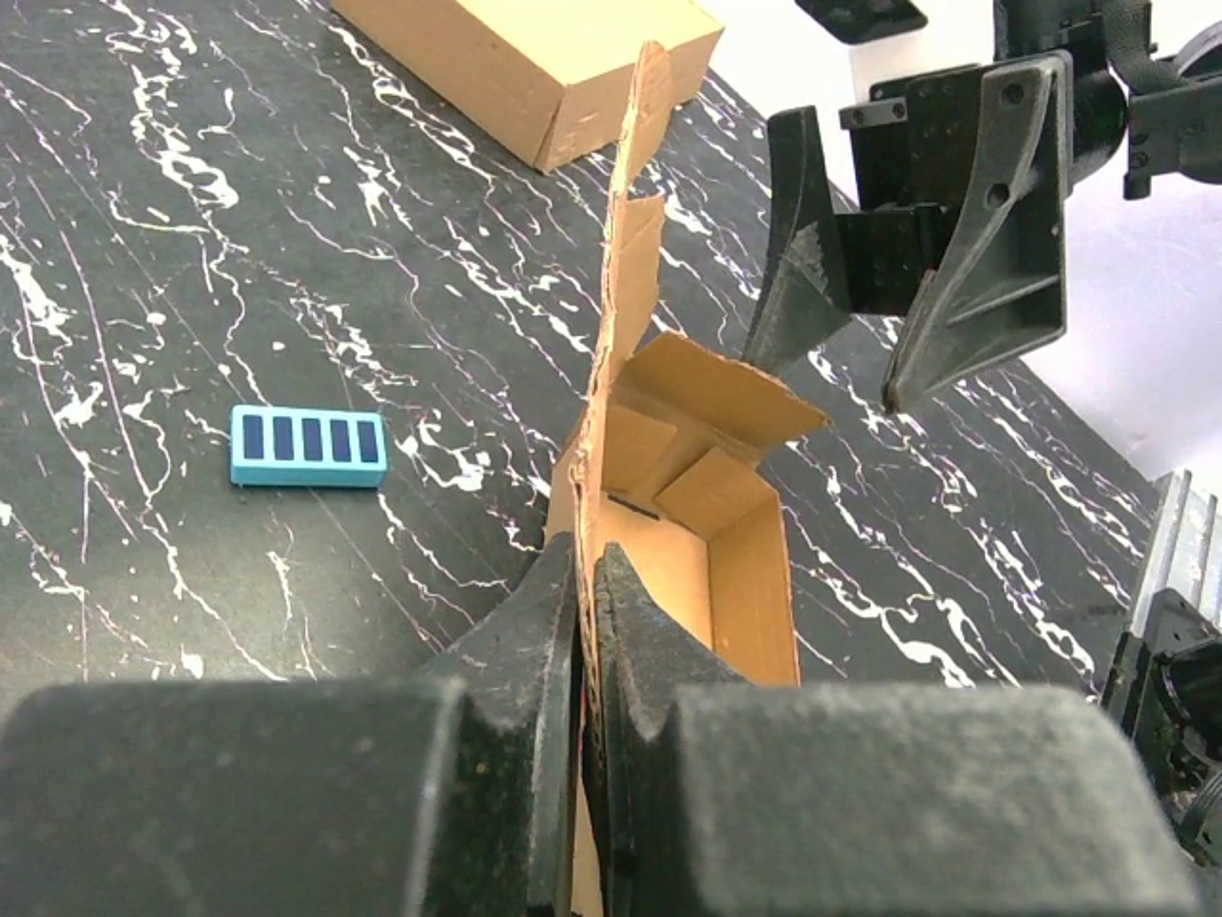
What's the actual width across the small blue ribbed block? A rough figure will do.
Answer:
32 millimeters
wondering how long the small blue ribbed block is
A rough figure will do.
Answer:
57 millimeters
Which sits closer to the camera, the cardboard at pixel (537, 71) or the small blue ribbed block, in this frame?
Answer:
The small blue ribbed block
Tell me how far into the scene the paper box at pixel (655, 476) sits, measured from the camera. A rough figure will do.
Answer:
349 millimeters
